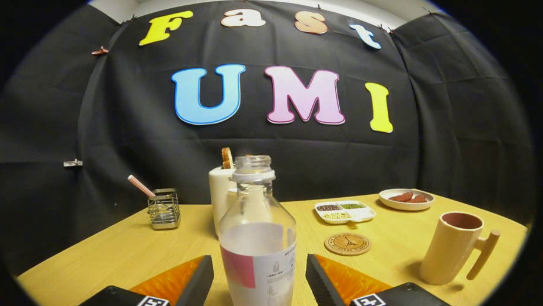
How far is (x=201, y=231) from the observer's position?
38.7cm

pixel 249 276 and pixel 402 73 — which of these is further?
pixel 402 73

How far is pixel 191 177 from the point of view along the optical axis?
0.676 m

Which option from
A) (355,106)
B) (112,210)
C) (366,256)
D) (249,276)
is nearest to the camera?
(249,276)

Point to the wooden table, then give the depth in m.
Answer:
[117, 254], 0.228 m

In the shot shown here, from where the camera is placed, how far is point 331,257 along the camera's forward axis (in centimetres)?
26.2

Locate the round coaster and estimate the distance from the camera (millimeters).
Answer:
(347, 243), 297 millimeters

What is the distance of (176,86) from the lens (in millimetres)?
695

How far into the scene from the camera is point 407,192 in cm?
57.9

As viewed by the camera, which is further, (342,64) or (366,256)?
(342,64)

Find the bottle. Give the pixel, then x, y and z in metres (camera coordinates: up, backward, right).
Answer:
[258, 248], at (-0.070, -0.109, -0.008)

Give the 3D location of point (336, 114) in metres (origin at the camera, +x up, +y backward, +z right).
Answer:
(0.209, -0.842, 0.297)

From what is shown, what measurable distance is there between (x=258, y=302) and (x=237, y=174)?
0.119m

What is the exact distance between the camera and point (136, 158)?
63.1 centimetres

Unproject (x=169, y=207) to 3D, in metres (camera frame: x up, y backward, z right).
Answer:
(-0.147, -0.407, -0.254)

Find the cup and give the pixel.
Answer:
(453, 248)

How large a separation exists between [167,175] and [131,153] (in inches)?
7.75

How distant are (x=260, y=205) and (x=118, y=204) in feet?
2.664

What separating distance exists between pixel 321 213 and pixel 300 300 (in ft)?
0.999

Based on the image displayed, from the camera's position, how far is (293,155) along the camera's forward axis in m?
0.779

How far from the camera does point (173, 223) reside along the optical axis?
1.274ft

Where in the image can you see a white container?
(222,195)
